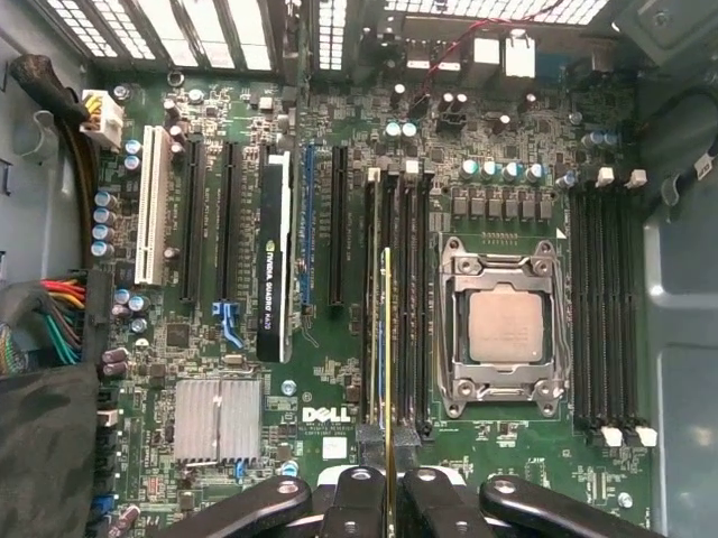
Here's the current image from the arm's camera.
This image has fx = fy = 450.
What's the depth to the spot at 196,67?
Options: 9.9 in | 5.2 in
9.9 in
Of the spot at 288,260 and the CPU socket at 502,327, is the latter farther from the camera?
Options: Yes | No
Yes
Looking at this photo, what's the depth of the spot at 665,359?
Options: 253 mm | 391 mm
253 mm
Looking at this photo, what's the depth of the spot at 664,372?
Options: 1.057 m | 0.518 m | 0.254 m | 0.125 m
0.254 m
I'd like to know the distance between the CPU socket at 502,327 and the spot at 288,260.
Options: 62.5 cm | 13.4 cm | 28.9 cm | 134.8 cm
13.4 cm
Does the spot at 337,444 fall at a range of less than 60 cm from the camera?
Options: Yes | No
Yes
